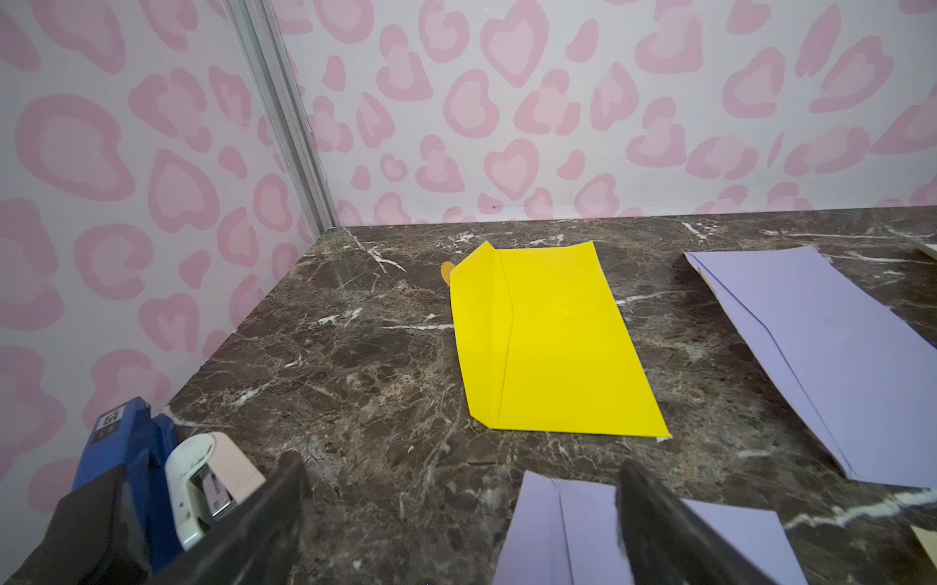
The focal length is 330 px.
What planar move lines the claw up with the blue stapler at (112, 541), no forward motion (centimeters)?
14.4 centimetres left, then 6.1 centimetres down
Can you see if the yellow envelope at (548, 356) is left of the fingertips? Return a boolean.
False
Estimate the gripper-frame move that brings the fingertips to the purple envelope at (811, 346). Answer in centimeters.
25.6 centimetres right, then 5.2 centimetres down, then 13.2 centimetres forward
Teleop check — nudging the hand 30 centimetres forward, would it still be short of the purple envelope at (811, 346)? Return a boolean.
False
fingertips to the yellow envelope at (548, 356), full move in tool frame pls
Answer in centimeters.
7.0 centimetres right, then 7.0 centimetres down, then 14.4 centimetres forward
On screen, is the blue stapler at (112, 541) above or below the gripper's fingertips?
Below
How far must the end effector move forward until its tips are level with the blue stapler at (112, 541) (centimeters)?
1.5 centimetres
